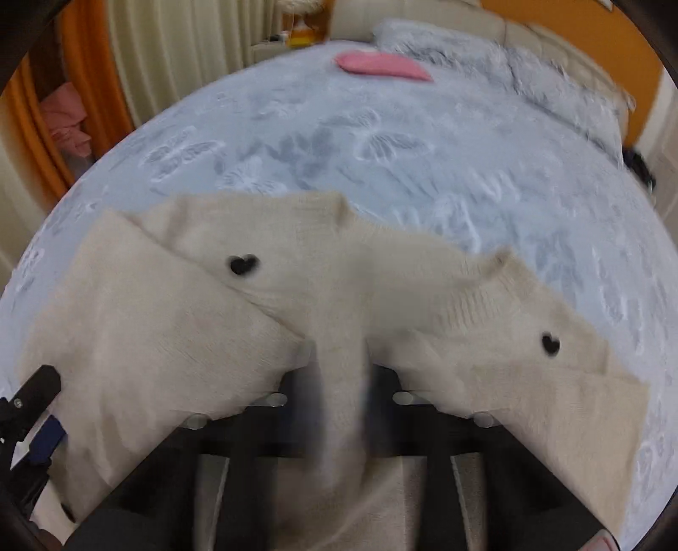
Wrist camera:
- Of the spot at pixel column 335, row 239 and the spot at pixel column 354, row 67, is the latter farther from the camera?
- yep
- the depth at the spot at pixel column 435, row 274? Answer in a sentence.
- The distance from the camera to the spot at pixel column 435, row 274 comes out to 18.0 centimetres.
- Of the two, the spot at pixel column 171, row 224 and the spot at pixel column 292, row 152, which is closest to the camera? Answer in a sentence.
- Comparing how far the spot at pixel column 171, row 224 and the spot at pixel column 292, row 152 are from the camera, the nearer is the spot at pixel column 171, row 224.
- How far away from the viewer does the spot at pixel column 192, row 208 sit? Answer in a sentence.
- In this image, the depth of the spot at pixel column 192, row 208 is roughly 21.2 centimetres.
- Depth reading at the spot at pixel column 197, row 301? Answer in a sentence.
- From the viewpoint of this photo, the spot at pixel column 197, row 301 is 14.9 centimetres away.
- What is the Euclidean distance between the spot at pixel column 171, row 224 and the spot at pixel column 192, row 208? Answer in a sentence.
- Taking depth into account, the spot at pixel column 171, row 224 and the spot at pixel column 192, row 208 are 2.5 centimetres apart.
